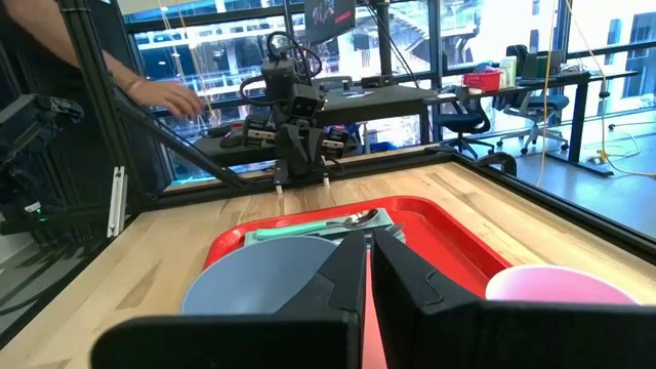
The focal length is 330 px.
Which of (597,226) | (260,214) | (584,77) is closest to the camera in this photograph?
(597,226)

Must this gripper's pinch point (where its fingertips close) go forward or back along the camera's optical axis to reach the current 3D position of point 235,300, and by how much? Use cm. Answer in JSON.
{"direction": "forward", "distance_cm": 23.4}

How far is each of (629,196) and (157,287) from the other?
3083mm

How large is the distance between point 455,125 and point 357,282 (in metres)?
3.193

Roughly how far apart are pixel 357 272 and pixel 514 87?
301.4 centimetres

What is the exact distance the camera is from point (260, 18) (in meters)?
3.004

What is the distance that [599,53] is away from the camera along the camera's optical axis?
3.312 m

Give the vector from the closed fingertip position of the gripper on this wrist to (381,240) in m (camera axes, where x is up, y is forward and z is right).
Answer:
(0.003, -0.014, 0.003)

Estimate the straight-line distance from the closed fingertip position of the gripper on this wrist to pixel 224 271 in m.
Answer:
0.270

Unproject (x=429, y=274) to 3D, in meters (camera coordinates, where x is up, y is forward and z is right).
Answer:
(-0.019, 0.072, 0.021)

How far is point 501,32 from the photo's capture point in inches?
128.28

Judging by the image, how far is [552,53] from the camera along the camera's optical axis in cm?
267.3

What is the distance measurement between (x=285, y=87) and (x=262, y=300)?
1.236 ft

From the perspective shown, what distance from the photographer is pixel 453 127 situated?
3.036 m

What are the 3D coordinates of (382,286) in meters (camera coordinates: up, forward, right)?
(-0.025, 0.082, 0.012)

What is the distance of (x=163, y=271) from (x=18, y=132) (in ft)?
1.545

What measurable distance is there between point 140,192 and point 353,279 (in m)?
0.760

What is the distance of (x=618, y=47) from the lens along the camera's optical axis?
3.287m

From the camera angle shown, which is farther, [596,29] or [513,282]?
[596,29]

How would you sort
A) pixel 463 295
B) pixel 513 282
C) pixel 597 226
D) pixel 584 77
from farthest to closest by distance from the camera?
pixel 584 77
pixel 597 226
pixel 513 282
pixel 463 295

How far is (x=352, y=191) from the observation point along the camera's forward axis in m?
0.690

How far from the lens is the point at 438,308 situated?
0.058m

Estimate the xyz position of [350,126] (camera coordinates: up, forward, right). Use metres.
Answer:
(0.195, 1.090, 0.050)

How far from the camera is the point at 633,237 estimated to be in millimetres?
392

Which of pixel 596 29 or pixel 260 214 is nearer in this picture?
pixel 260 214

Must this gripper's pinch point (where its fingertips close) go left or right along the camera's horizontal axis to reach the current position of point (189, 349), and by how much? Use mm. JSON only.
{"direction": "left", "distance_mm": 26}
